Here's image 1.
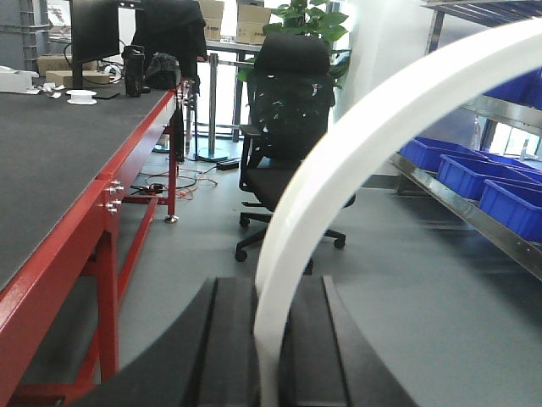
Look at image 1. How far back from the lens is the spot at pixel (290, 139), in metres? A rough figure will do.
The spot at pixel (290, 139) is at a depth of 2.3 m.
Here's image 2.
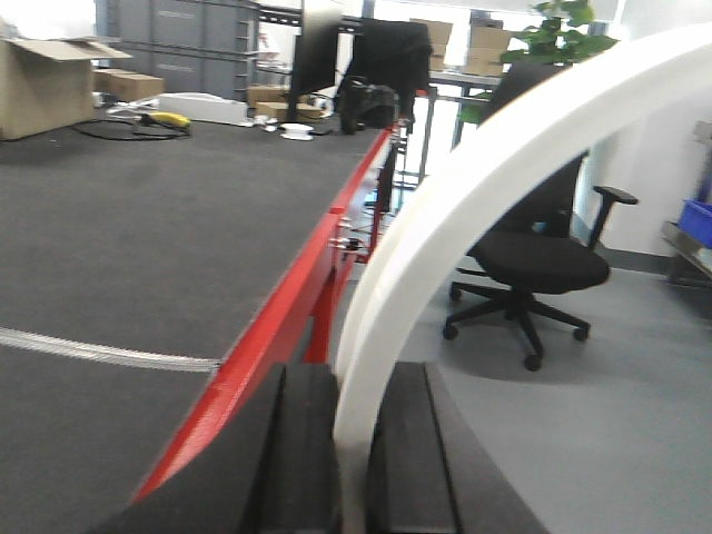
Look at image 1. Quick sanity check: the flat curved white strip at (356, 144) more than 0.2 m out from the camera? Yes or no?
no
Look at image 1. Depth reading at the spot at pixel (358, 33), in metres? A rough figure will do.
The distance from the camera to the spot at pixel (358, 33) is 3.2 m.
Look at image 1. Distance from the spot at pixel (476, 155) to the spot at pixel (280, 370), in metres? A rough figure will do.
The Euclidean distance from the spot at pixel (280, 370) to the spot at pixel (476, 155) measures 2.9 m.
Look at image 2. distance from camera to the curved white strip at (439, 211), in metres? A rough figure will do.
From where the picture was taken, the curved white strip at (439, 211) is about 0.1 m away.
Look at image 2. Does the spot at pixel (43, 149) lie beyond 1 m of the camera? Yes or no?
yes
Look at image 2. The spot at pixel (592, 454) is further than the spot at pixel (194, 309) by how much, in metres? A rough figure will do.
Compared with the spot at pixel (194, 309), the spot at pixel (592, 454) is farther from the lens by 0.9 m.
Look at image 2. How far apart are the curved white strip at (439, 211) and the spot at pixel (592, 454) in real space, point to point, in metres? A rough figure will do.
As the crow flies, the curved white strip at (439, 211) to the spot at pixel (592, 454) is 1.8 m.
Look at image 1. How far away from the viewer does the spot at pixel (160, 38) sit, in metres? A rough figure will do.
The z-distance from the camera to the spot at pixel (160, 38) is 2.4 m.
